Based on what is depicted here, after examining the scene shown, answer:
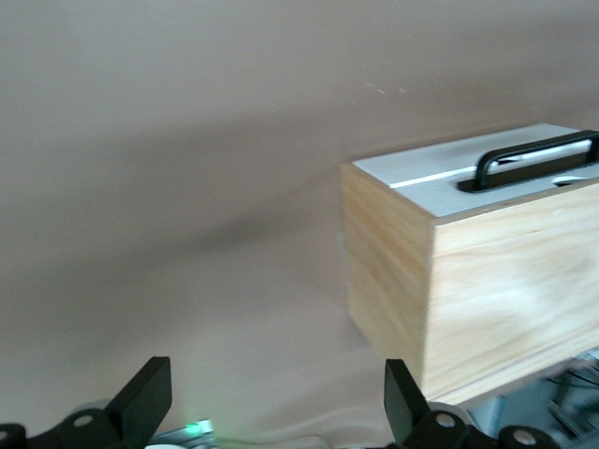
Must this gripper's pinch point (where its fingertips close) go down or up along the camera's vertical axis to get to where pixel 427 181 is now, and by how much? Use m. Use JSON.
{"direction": "up", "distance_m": 0.115}

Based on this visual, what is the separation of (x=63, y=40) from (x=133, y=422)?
0.36 metres

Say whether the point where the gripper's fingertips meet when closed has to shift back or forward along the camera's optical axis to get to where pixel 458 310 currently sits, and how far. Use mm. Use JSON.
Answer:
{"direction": "forward", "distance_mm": 191}

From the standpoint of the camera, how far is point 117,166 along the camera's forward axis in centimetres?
39.5

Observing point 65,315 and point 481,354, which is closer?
point 481,354

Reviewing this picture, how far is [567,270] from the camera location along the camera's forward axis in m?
0.39

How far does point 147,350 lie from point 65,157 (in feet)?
0.92

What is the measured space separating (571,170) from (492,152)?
3.68 inches

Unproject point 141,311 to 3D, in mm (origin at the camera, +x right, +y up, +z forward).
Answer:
(-214, -110, 480)

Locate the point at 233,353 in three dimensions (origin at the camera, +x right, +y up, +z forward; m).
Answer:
(-0.106, -0.192, 0.559)

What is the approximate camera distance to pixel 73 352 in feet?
1.56

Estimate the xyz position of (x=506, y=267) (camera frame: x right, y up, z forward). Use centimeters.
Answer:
(19.9, -3.8, 35.1)

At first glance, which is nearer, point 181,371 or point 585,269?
point 585,269

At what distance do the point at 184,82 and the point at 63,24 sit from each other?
4.44 inches

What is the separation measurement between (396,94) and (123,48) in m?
0.31

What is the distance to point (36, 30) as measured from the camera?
325 mm

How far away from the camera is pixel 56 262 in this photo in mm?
419

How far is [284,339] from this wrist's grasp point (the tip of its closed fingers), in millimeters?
431

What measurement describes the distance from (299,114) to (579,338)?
444 millimetres

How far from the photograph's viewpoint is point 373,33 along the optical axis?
42.0 cm

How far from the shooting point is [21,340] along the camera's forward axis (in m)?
0.45

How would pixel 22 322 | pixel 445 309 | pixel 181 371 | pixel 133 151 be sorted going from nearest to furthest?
pixel 445 309, pixel 133 151, pixel 22 322, pixel 181 371

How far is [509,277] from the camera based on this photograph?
358 millimetres

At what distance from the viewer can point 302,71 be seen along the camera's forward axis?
41.3cm

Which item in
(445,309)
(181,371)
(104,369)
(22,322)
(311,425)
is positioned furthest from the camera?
(311,425)

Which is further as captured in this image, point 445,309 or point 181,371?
point 181,371

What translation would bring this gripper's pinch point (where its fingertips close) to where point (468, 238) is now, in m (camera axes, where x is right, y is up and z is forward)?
(0.157, 0.054, 0.156)
